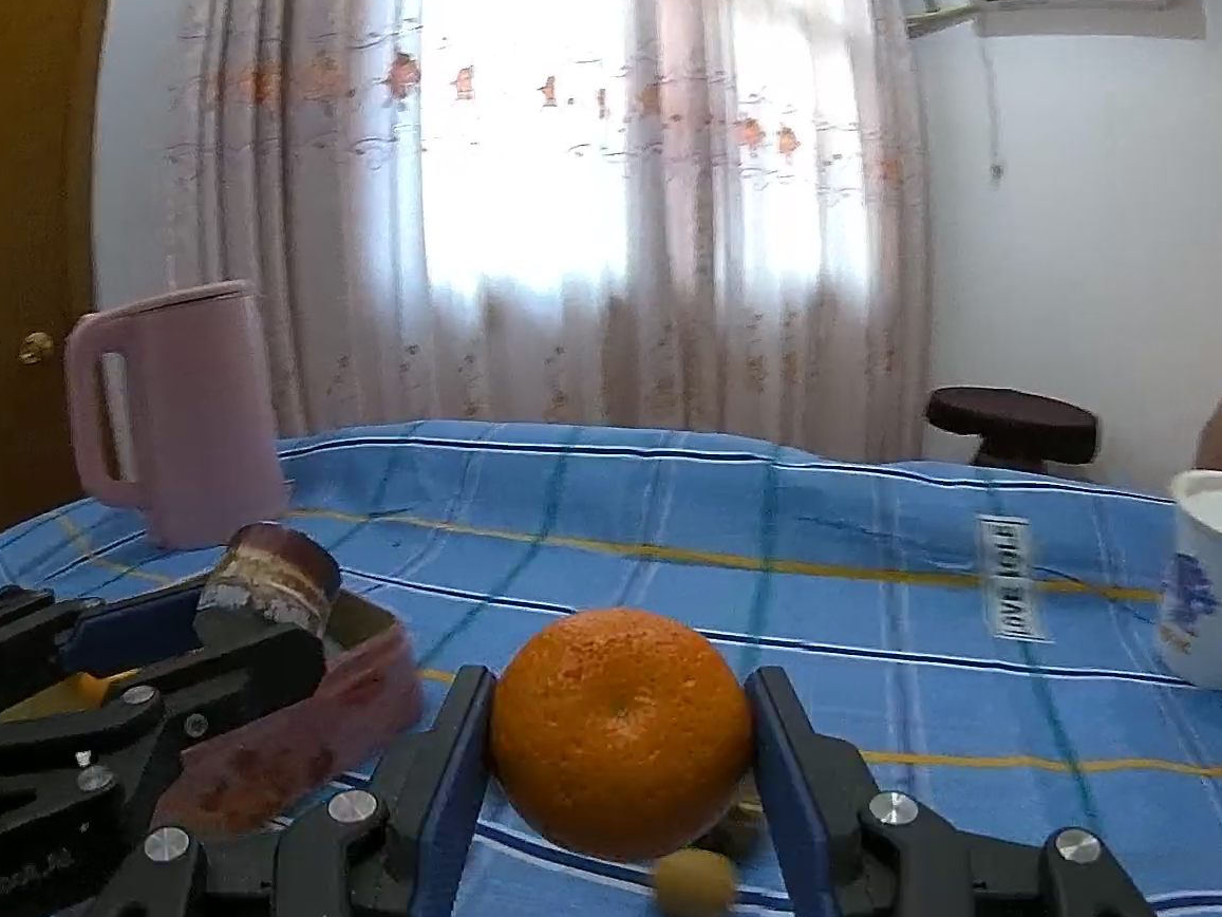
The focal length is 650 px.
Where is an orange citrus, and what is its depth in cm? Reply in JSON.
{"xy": [618, 713], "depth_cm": 9.8}
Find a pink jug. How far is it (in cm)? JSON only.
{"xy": [195, 375], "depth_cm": 43.1}
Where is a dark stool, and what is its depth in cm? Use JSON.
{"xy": [1029, 432], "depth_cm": 163.5}
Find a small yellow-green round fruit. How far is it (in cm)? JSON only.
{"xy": [694, 880], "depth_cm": 16.8}
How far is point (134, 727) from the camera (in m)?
0.090
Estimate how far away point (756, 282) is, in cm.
166.5
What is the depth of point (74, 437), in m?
0.384
